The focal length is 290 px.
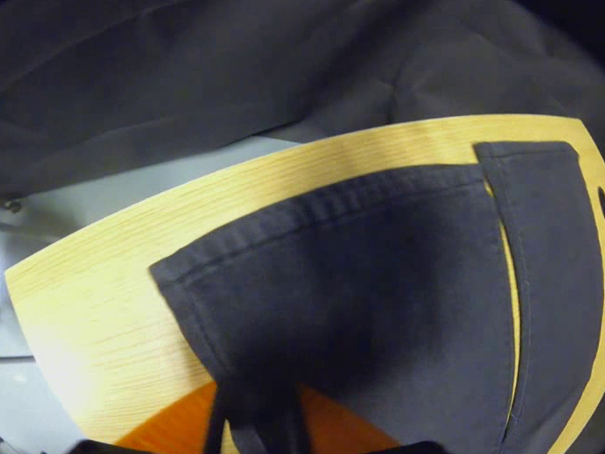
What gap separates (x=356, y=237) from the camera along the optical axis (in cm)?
14.7

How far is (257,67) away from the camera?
48.4 centimetres

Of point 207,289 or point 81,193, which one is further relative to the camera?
point 81,193

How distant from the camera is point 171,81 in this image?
1.494 ft

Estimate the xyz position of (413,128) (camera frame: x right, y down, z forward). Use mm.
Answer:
(75, -76, 167)

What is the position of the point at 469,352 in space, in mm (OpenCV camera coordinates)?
(116, 86, 146)

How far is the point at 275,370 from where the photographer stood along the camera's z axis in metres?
0.125

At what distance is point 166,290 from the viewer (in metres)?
0.127

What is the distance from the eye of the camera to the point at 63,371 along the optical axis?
107 mm

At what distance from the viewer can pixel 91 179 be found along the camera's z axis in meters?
0.757

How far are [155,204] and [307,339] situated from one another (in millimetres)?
114

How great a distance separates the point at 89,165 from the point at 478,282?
0.958 m

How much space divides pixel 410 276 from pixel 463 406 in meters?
0.125

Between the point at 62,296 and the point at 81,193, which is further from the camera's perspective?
the point at 81,193

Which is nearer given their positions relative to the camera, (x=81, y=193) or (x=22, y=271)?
(x=22, y=271)

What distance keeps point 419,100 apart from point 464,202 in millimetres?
626

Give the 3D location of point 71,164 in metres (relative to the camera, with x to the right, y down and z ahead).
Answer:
(-0.673, -0.253, 0.621)

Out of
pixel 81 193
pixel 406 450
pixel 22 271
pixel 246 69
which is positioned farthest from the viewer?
pixel 81 193

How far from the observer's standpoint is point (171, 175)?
82.2 centimetres

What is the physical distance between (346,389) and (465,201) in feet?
0.492

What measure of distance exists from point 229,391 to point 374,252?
11.2 cm

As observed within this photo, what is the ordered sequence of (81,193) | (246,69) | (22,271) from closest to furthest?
(22,271)
(246,69)
(81,193)

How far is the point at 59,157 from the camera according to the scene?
557mm
